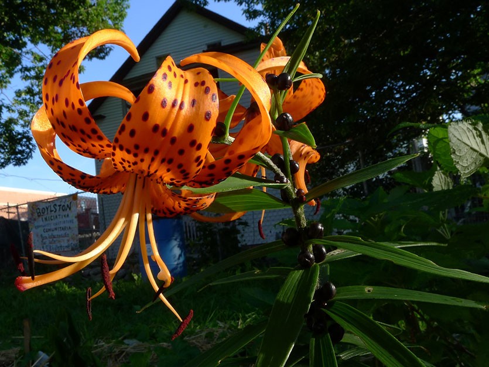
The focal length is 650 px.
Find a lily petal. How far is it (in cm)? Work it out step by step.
Position in the image: (249, 129)
Edge pixels: (232, 174), (240, 59)
Apparent size = √((240 − 232)² + (174 − 59)²) = 115 px
Physical size ≈ 4.5 cm
Depth = focal length × physical size ÷ apparent size = 650 × 4.5 ÷ 115 = 25.4 cm
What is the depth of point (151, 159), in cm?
27.5
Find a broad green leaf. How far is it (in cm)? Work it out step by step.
Position in the image: (222, 267)
Edge pixels: (137, 311), (281, 241)
Apparent size = √((281 − 137)² + (311 − 241)²) = 160 px
Physical size ≈ 6.8 cm
Depth = focal length × physical size ÷ apparent size = 650 × 6.8 ÷ 160 = 27.6 cm
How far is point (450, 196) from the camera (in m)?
0.327
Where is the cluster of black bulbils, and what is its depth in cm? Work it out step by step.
Position in the image: (321, 316)
Edge pixels: (320, 286), (332, 343)
Apparent size = √((332 − 320)² + (343 − 286)²) = 58 px
Physical size ≈ 2.4 cm
Depth = focal length × physical size ÷ apparent size = 650 × 2.4 ÷ 58 = 26.9 cm
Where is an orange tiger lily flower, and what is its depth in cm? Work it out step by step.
Position in the image: (142, 144)
Edge pixels: (15, 283), (231, 55)
Apparent size = √((231 − 15)² + (283 − 55)²) = 314 px
Physical size ≈ 13.0 cm
Depth = focal length × physical size ÷ apparent size = 650 × 13.0 ÷ 314 = 26.9 cm
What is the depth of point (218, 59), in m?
0.246
